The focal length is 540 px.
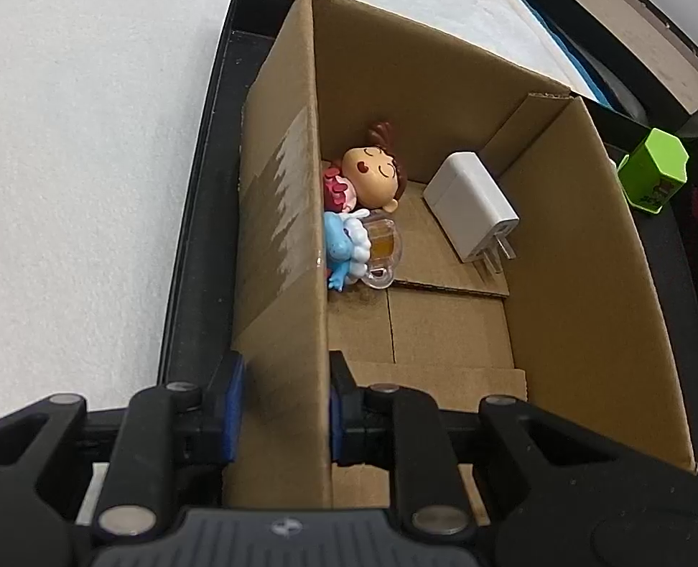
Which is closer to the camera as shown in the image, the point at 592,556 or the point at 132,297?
the point at 592,556

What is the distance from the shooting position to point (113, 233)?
0.741 ft

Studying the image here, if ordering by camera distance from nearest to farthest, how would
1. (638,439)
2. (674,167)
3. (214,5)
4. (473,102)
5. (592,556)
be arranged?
(592,556), (638,439), (473,102), (214,5), (674,167)

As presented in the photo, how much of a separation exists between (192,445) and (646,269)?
0.197m

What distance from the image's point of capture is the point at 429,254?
0.921ft

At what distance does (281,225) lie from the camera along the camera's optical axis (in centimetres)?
16.7

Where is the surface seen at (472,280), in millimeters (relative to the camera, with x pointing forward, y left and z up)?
(283, -66, 1)

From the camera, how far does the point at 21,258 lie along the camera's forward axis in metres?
0.202

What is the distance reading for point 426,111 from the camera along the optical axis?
0.258 m

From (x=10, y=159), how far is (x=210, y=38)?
15.3cm

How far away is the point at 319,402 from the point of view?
0.408ft

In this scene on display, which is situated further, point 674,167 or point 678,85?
point 678,85

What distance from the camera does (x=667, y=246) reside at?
1.324 feet

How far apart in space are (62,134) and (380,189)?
164 mm

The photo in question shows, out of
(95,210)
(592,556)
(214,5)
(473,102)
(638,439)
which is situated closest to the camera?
(592,556)

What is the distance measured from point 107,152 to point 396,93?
14.7 cm

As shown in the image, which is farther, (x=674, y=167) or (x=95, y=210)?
(x=674, y=167)

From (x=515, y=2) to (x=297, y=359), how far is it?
1.662 ft

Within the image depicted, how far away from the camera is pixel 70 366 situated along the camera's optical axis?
0.632ft

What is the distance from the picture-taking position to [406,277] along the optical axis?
0.267 m

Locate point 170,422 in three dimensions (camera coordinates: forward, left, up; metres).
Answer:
(0.088, 0.031, -0.025)

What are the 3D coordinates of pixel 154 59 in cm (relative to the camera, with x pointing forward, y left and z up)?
(28.2, 11.4, 13.3)

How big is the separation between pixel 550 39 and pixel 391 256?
14.95 inches
